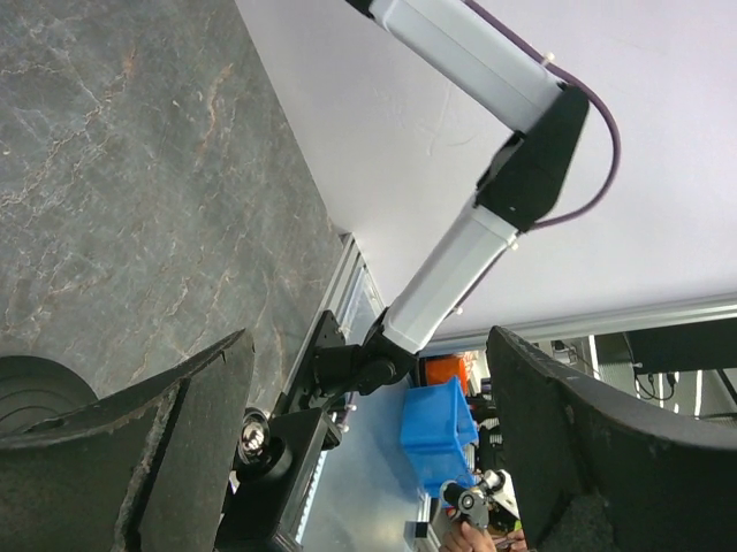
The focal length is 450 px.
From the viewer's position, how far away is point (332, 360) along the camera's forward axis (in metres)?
0.589

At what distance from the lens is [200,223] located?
45.9cm

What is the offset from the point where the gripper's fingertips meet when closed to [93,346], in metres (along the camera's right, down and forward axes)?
(-0.203, 0.032, 0.176)

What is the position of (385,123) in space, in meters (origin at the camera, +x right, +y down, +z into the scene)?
(0.016, -0.244, 0.711)

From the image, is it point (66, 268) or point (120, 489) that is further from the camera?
point (66, 268)

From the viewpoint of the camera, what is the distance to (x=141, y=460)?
0.076 metres

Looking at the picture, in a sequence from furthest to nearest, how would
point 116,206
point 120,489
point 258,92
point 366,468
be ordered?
1. point 366,468
2. point 258,92
3. point 116,206
4. point 120,489

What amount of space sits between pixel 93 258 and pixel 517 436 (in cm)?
34.0

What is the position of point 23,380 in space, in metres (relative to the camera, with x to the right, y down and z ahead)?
(-0.209, 0.061, 0.265)

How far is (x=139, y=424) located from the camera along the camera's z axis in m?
0.076

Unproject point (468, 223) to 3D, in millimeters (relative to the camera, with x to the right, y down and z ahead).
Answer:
(94, -55, 457)

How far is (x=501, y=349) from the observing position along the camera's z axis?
0.130 metres

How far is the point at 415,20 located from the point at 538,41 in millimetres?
310

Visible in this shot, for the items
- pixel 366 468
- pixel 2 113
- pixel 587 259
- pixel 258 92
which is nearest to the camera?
pixel 2 113

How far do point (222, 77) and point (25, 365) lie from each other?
15.86 inches

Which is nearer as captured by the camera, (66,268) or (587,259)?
(66,268)

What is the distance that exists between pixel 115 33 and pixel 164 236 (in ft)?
0.604

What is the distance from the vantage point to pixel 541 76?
0.388 metres

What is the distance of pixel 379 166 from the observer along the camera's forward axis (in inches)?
29.75

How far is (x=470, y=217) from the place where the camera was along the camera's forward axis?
45.4 centimetres

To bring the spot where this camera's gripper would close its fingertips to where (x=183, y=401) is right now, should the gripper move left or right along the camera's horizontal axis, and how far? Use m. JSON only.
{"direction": "left", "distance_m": 0.038}

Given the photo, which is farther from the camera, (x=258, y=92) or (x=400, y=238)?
(x=400, y=238)

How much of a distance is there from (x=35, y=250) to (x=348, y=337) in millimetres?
496

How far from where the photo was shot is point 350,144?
740 mm

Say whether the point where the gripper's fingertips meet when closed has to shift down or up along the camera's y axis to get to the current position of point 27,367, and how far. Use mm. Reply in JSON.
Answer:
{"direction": "down", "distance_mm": 36}

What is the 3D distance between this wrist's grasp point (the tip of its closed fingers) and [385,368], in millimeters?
399

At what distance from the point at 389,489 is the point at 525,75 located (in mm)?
684
